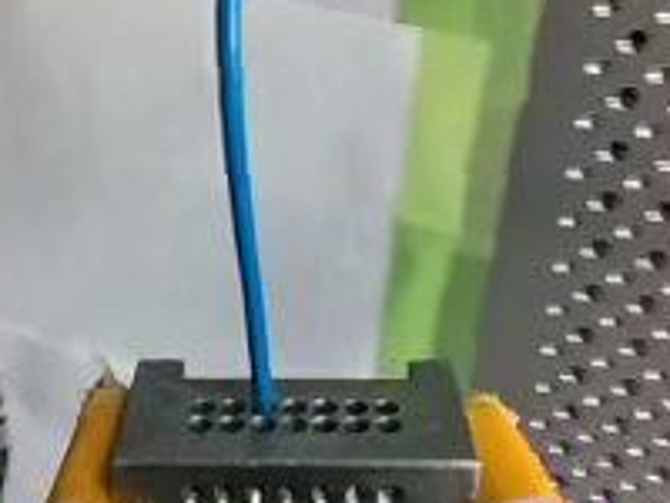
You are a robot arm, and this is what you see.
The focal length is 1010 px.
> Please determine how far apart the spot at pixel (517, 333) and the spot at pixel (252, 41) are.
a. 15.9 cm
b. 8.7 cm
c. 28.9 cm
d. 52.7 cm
a
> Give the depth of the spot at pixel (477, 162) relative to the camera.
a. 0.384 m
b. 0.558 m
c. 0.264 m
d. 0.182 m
a
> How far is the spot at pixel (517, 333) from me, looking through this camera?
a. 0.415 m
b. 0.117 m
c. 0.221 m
a
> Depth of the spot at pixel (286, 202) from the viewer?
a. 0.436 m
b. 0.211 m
a
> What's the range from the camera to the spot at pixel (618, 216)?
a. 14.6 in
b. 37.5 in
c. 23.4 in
a
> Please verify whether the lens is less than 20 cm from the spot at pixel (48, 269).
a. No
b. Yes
a
